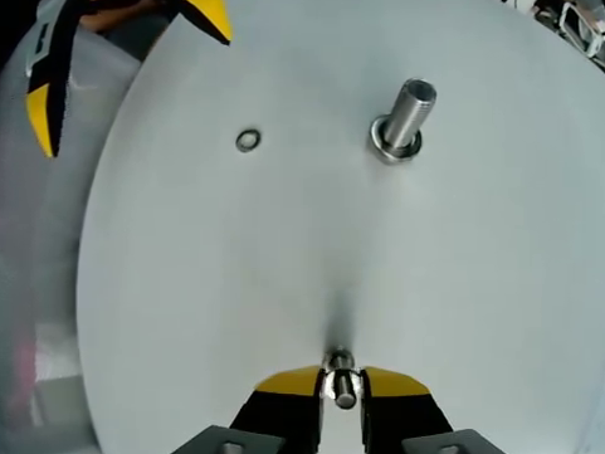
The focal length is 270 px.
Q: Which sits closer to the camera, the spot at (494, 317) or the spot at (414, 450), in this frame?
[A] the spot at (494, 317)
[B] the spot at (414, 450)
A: B
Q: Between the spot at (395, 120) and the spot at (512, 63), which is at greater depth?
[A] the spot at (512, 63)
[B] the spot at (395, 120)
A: A
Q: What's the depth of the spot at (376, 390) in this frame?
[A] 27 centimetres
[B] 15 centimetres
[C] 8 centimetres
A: C
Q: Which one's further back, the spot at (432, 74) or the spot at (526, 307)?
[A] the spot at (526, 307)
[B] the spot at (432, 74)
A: B
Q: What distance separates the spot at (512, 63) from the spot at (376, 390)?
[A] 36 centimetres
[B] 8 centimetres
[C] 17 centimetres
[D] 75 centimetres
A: A
